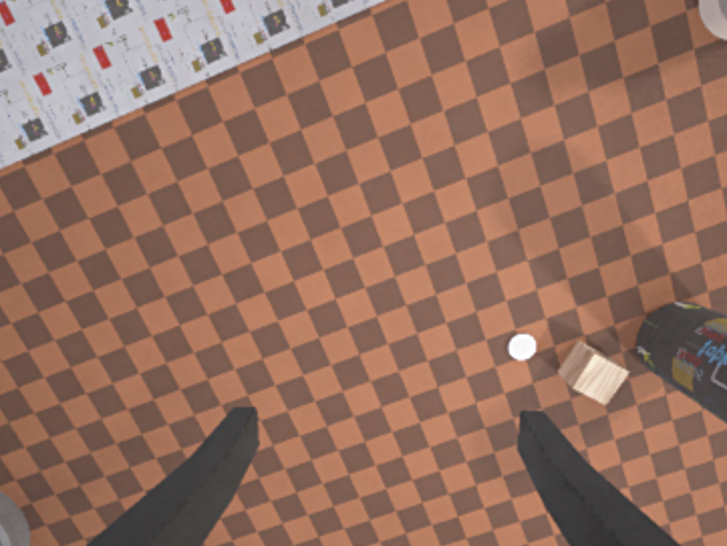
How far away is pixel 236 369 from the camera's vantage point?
0.314 metres

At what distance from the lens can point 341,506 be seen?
12.99 inches

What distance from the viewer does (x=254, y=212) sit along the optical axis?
29.4 centimetres

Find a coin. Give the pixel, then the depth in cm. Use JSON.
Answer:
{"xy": [522, 347], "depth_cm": 30.0}

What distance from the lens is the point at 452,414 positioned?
31.3 cm

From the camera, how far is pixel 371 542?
1.098ft

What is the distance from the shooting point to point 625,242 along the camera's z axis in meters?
0.286

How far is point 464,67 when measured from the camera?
0.896 ft

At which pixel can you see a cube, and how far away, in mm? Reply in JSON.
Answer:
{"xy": [593, 373], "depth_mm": 276}

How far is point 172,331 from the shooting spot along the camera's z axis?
1.021ft
